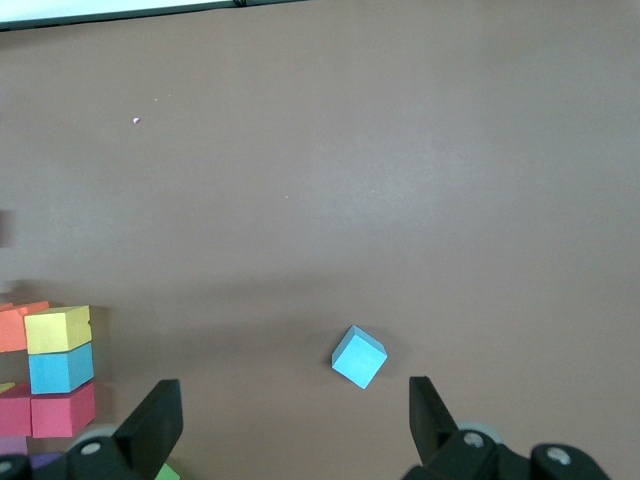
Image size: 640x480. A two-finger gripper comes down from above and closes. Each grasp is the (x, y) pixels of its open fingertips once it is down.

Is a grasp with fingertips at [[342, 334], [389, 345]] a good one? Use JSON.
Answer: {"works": true}

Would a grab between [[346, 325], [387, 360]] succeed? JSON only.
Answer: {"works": true}

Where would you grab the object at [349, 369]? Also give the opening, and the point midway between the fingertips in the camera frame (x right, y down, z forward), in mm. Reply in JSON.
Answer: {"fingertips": [[336, 337], [379, 371]], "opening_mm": 85, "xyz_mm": [55, 174, 595]}

